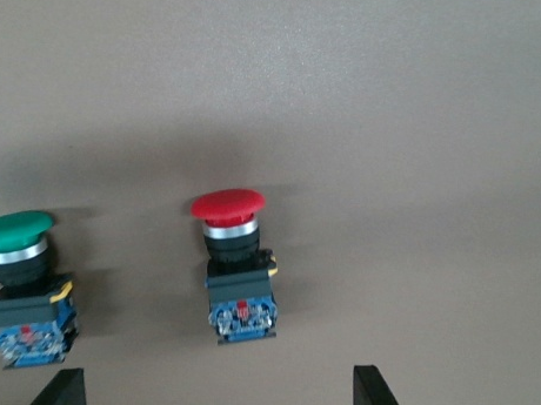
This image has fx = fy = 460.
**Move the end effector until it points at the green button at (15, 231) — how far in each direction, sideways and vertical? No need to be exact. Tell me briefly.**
11 centimetres to the left and 4 centimetres up.

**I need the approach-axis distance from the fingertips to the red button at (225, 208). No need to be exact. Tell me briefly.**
7 centimetres more.

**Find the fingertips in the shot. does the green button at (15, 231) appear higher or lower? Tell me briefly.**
The green button at (15, 231) is higher in the shot.

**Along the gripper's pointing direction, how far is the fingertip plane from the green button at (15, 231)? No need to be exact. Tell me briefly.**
7 centimetres ahead.

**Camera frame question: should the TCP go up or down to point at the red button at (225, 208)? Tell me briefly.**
Direction: up.

